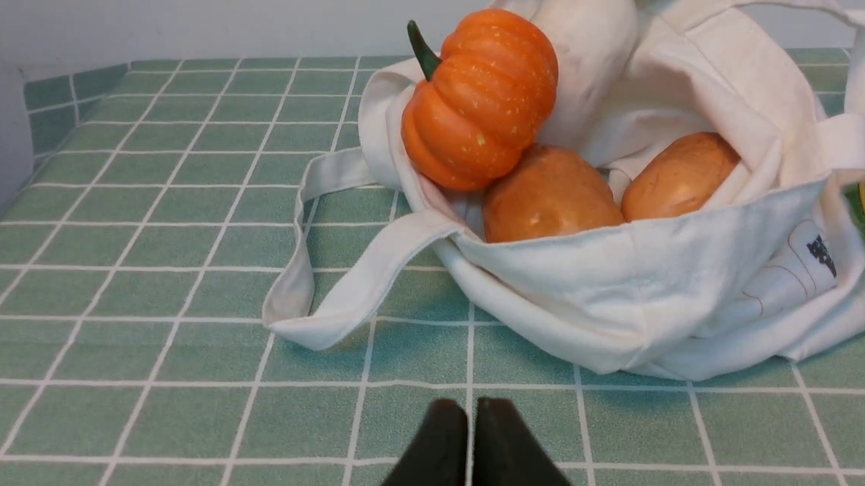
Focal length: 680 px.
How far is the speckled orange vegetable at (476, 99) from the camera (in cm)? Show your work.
Actual span: about 6.2 cm
Edge pixels: (412, 95), (553, 104)
Span in pixels = sqrt((553 - 412)^2 + (104 - 95)^2) = 141 px
Distance from the camera = focal length * actual span / span in pixels = 680 * 6.2 / 141 = 29.9 cm
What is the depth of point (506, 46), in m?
0.287
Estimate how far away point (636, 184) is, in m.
0.314
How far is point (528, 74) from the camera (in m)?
0.288
